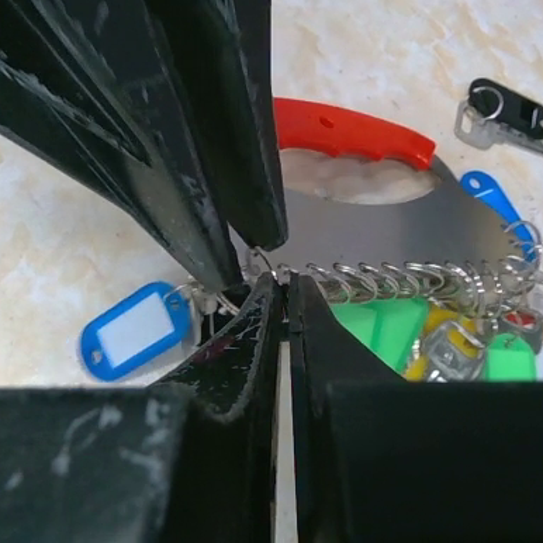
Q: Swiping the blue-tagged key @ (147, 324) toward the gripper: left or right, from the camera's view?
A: right
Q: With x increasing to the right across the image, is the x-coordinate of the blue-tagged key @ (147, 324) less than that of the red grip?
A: yes
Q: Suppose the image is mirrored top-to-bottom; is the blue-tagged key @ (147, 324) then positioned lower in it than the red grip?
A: no
